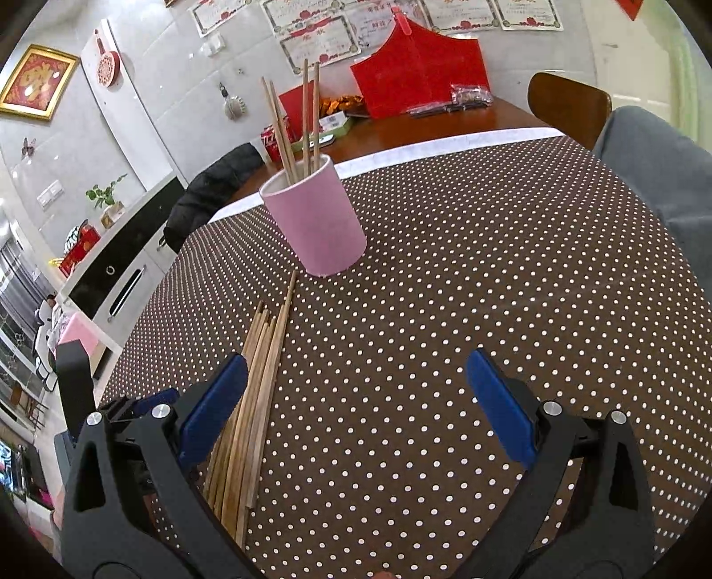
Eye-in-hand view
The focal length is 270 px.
- camera depth of the spot at (154, 193): 104.1 centimeters
- the spot at (445, 444) depth (from camera): 14.1 centimeters
- distance camera to the spot at (151, 377): 28.0 centimeters
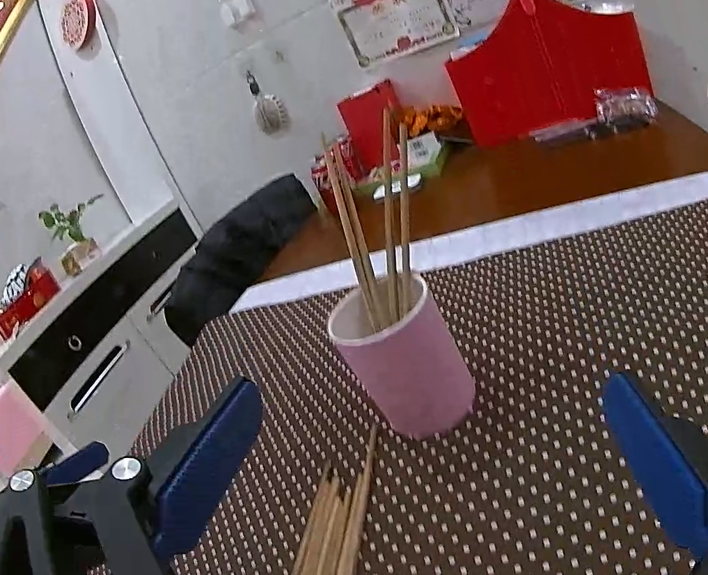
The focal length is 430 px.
- camera depth of the spot at (193, 207): 147.3 centimeters
- the spot at (205, 381) depth (from camera): 56.1 centimeters
- distance camera to the spot at (137, 304): 124.9 centimeters
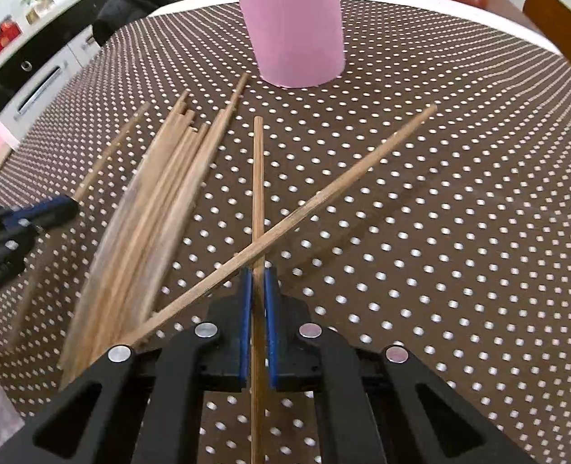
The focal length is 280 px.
- camera depth of the spot at (39, 204): 12.6 centimeters
- the spot at (167, 18) depth (from camera): 34.5 centimeters
- distance camera to the spot at (327, 286): 12.7 centimeters
